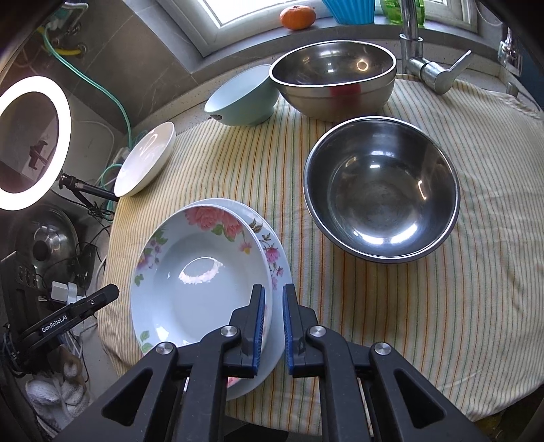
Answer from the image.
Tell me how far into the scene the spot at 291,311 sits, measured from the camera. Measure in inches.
Approximately 3.7 in.

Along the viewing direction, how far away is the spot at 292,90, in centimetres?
Somewhere near 16.3 cm.

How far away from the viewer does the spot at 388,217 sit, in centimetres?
Looks like 14.5 cm.

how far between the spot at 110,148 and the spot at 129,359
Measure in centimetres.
About 61.4 cm.

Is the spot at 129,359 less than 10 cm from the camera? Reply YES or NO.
NO

